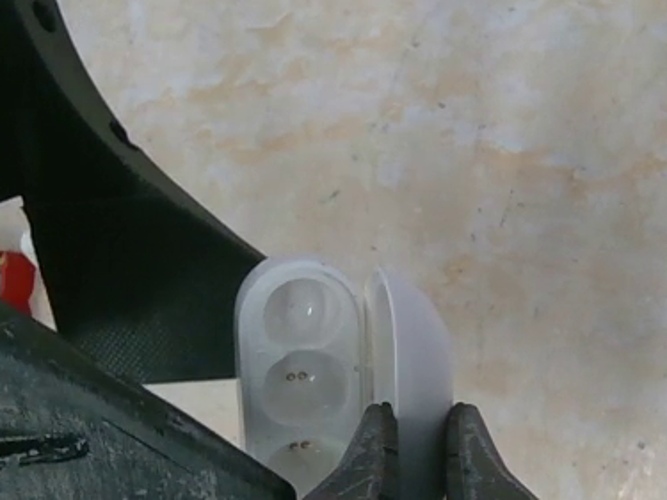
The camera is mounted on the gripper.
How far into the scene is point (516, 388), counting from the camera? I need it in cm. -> The camera is 30.4 centimetres from point (516, 388).
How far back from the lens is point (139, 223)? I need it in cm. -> Depth: 19.3 centimetres.
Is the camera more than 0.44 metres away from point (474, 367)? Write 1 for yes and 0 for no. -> 0
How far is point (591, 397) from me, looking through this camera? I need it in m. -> It's 0.287 metres away.
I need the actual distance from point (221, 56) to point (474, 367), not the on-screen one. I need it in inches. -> It's about 8.2 inches.
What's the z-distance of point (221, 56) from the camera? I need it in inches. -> Its depth is about 16.2 inches.
